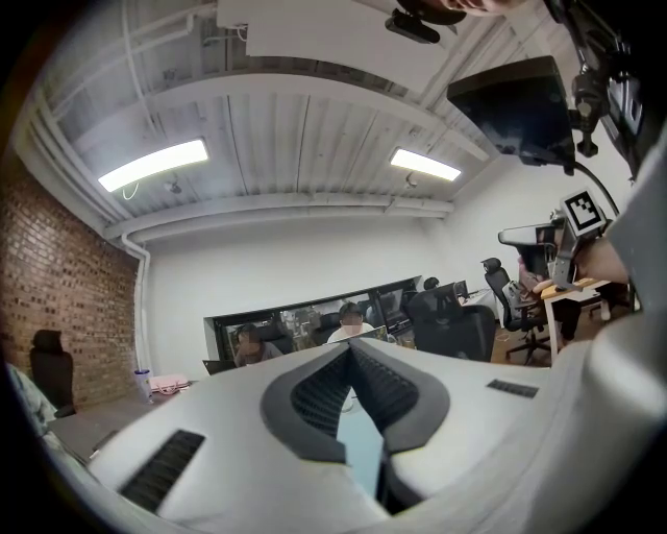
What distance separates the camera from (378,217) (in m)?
2.621

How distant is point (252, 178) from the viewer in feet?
5.282

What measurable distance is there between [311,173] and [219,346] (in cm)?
249.3

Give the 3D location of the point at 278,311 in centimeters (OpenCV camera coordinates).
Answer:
(-74.0, 59.5, 194.9)

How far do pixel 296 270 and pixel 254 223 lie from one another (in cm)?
91.9

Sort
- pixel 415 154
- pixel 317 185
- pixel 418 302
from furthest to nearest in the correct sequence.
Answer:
pixel 317 185 → pixel 415 154 → pixel 418 302

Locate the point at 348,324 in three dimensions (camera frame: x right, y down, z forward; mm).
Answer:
(103, 461, 1180)

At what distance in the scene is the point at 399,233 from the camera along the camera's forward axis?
8.642 ft

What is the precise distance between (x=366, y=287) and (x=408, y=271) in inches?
31.77

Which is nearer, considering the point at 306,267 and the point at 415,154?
the point at 415,154

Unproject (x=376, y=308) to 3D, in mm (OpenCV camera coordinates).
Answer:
(629, 644, 2304)

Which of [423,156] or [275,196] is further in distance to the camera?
[275,196]

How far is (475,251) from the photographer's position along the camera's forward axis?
2006 mm

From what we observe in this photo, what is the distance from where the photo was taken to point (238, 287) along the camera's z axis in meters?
1.764

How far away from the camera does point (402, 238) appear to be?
8.579 ft

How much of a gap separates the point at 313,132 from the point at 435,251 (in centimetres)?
276.7

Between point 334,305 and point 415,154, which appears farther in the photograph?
point 334,305

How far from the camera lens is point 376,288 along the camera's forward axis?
2.352m

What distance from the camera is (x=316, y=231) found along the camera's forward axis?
7.382 ft

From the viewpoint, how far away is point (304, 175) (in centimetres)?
178.5

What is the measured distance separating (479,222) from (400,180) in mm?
1423

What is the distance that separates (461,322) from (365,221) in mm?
2208

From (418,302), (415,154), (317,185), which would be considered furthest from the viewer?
(317,185)
